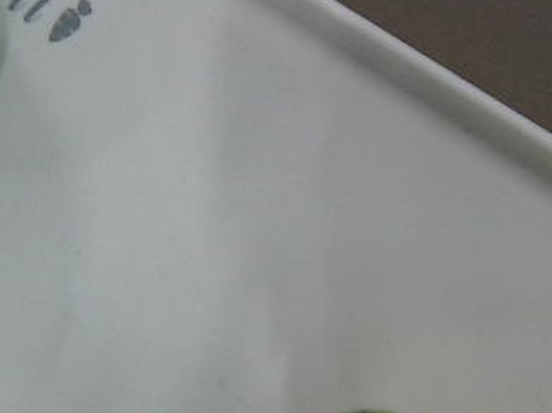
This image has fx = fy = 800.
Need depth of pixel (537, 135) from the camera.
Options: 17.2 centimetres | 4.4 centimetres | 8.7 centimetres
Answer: 17.2 centimetres
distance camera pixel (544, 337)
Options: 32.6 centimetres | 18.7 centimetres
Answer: 18.7 centimetres
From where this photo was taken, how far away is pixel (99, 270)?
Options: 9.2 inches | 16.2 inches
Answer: 9.2 inches
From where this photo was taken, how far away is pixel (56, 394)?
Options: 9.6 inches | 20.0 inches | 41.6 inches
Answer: 9.6 inches
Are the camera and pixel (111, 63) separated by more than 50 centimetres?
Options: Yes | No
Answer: No
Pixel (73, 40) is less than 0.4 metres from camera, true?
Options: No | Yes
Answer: Yes
